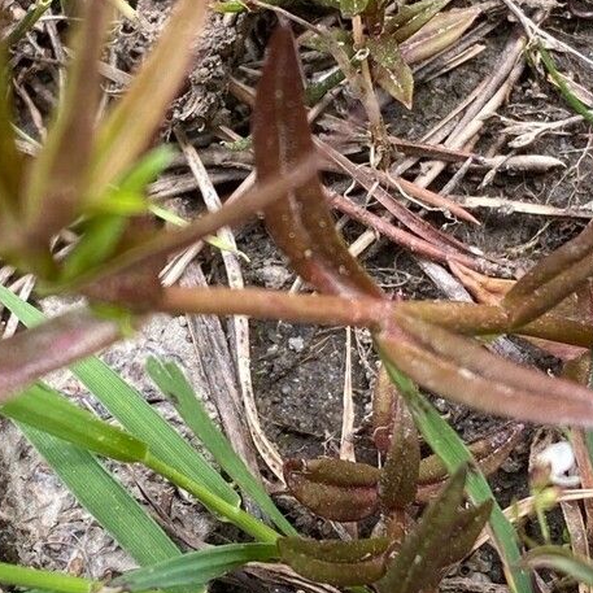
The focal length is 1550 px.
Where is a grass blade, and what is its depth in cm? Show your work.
Pixel: (196, 567)
Opposite edges: (110, 587), (275, 548)
Size in the image = sqrt((275 - 110)**2 + (587 - 548)**2) = 170 px
Actual size ~ 1.2 cm
Depth = focal length * actual size / size in the image = 1550 * 1.2 / 170 = 10.9 cm
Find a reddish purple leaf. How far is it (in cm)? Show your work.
Pixel: (304, 201)
Opposite edges: (273, 35), (330, 292)
Size in the image = sqrt((330 - 273)**2 + (292 - 35)**2) = 263 px
Actual size ~ 1.7 cm
Depth = focal length * actual size / size in the image = 1550 * 1.7 / 263 = 10.0 cm
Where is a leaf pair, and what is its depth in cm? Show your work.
Pixel: (405, 331)
Opposite edges: (253, 113), (584, 424)
Size in the image = sqrt((584 - 253)**2 + (424 - 113)**2) = 454 px
Actual size ~ 2.8 cm
Depth = focal length * actual size / size in the image = 1550 * 2.8 / 454 = 9.6 cm
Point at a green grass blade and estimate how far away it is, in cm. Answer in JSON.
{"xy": [53, 448], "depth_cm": 11.5}
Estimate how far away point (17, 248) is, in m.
0.08
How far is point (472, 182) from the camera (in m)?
0.14
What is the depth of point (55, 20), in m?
0.14
